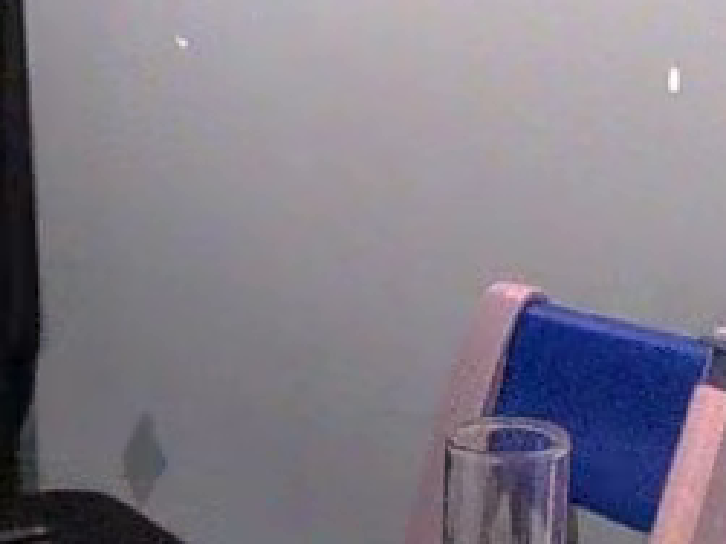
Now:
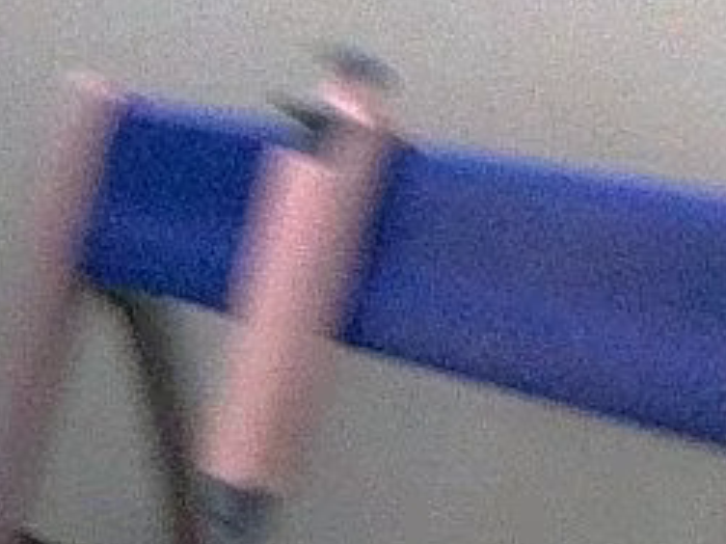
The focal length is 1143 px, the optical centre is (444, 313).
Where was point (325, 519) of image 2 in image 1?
out of view
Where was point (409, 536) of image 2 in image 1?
out of view
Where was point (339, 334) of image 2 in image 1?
out of view
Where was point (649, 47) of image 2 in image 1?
out of view
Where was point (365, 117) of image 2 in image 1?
out of view
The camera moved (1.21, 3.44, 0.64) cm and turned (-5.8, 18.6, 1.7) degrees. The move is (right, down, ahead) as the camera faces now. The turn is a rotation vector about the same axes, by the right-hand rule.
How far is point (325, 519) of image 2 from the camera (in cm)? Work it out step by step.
Same point in image 1: out of view, so can't triangulate
Depth by eye ≈ 54.6 cm
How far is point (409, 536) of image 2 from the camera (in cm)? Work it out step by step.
Same point in image 1: out of view, so can't triangulate
Depth by eye ≈ 52.4 cm
